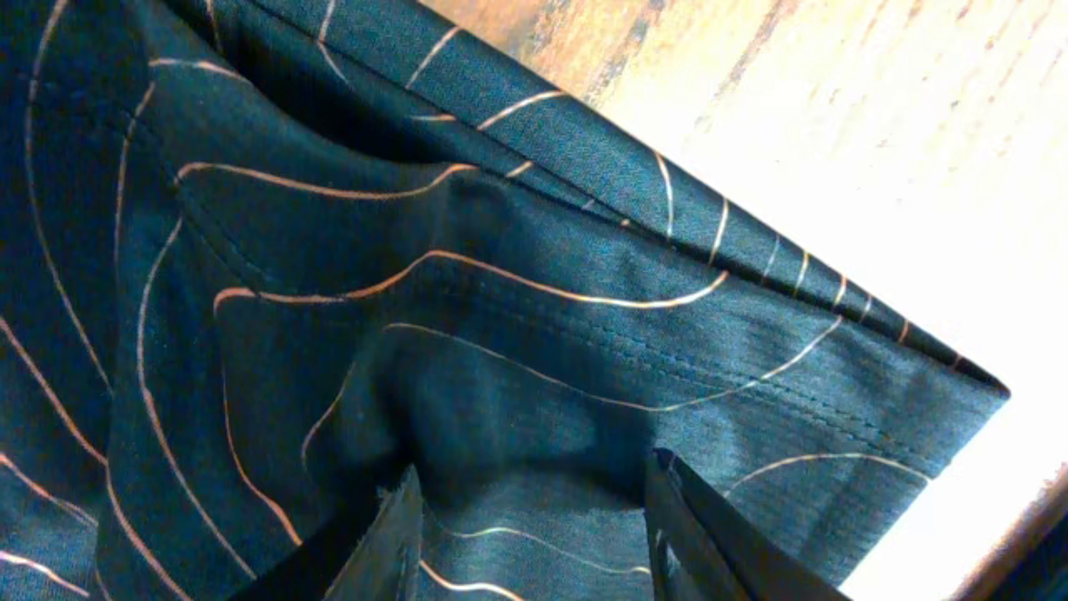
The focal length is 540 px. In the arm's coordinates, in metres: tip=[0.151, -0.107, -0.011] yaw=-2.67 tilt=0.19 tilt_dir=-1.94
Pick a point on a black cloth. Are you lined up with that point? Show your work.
Black cloth: pixel (364, 274)
Spot straight below the gripper: (525, 484)
Offset right in the picture ≈ -0.024 m
Offset up in the picture ≈ 0.040 m
Picture right, in the arm's axes = (cos(yaw), sin(yaw)) = (cos(-2.67), sin(-2.67)) = (-0.891, -0.454)
Picture up, in the arm's axes = (-sin(yaw), cos(yaw)) = (0.454, -0.891)
Move = offset right × picture right + offset up × picture up = -0.024 × (-0.891, -0.454) + 0.040 × (0.454, -0.891) = (0.040, -0.025) m
New position = tip + move = (0.151, -0.107) + (0.040, -0.025) = (0.191, -0.132) m
Length of the move = √(0.040² + (-0.025)²) = 0.047 m
Lined up (within 0.02 m)? 0.047 ≥ 0.02, so no
